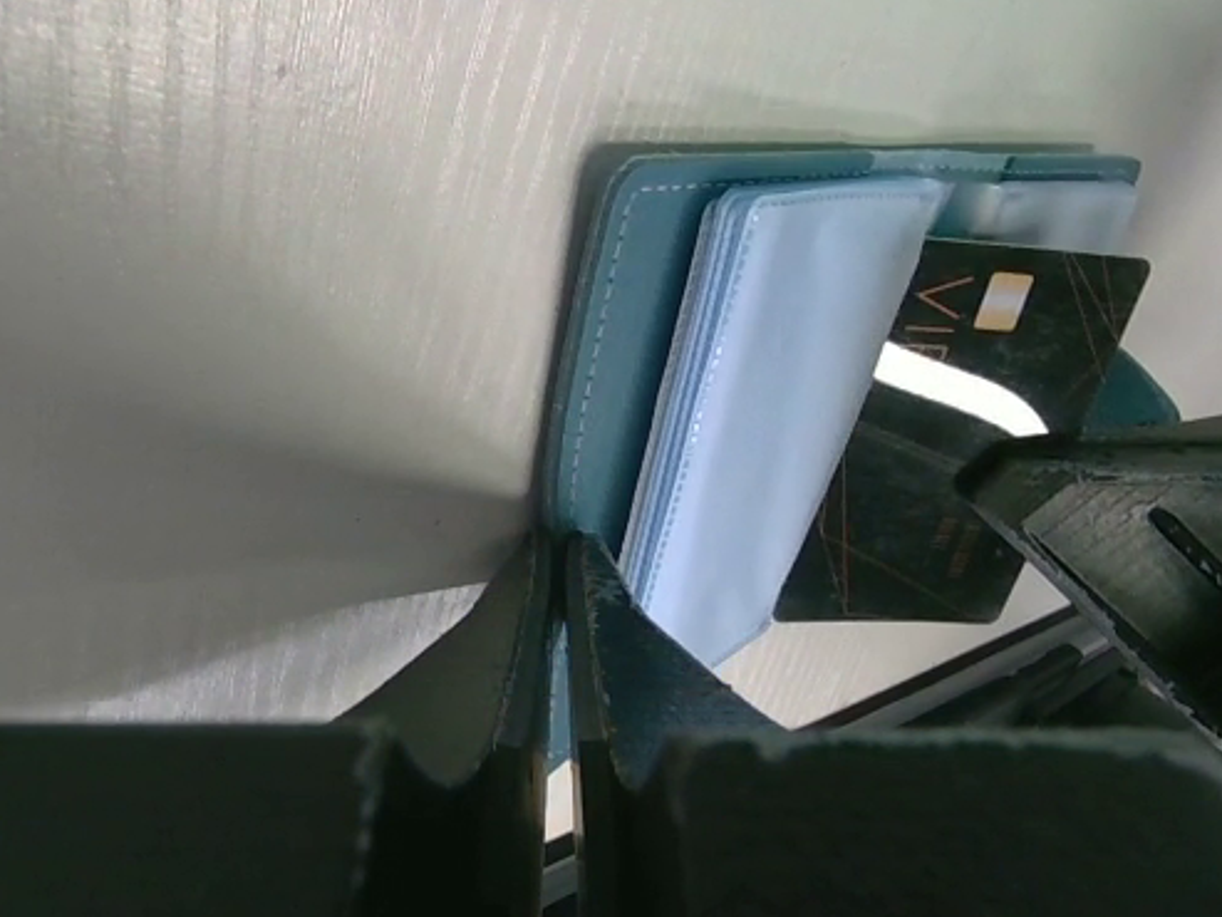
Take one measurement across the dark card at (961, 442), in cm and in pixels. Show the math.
Actual size ≈ 8.2 cm
Edges: (889, 617), (1040, 251)
Size in the image = √((1040 − 889)² + (617 − 251)²) = 396 px
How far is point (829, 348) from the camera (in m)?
0.159
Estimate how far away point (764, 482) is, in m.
0.166
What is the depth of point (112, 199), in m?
0.086
